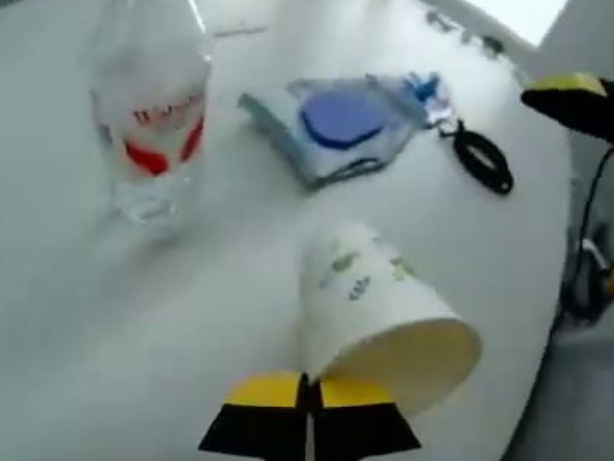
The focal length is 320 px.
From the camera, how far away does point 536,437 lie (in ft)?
0.600

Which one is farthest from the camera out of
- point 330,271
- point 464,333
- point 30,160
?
point 30,160

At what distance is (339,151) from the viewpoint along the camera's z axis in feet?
0.951

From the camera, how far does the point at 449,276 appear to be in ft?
0.842

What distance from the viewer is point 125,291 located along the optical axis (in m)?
0.169

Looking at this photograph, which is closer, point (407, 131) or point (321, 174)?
point (321, 174)

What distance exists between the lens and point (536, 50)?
58.41 inches

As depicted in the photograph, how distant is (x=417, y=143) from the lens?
14.29 inches

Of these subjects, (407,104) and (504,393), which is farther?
(407,104)

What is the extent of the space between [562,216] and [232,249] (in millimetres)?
541

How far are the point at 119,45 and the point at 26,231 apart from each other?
0.161 meters

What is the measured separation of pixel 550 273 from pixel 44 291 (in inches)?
19.91

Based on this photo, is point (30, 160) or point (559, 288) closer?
point (30, 160)

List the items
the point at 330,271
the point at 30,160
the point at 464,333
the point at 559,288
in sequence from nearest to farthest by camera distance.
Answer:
the point at 464,333 → the point at 330,271 → the point at 30,160 → the point at 559,288

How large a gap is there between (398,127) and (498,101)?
517 millimetres

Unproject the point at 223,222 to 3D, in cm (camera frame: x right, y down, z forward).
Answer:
(-5.8, -0.6, 21.8)

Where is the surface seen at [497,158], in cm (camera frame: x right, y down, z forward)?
(28.2, -10.6, 40.5)

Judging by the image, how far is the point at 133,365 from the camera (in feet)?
0.483

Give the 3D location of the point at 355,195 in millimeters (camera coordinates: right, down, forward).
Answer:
(43, -31, 275)

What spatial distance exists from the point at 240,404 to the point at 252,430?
0.043ft

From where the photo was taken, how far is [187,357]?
161 mm

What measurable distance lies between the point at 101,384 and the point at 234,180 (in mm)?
174

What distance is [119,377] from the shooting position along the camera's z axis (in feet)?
0.460
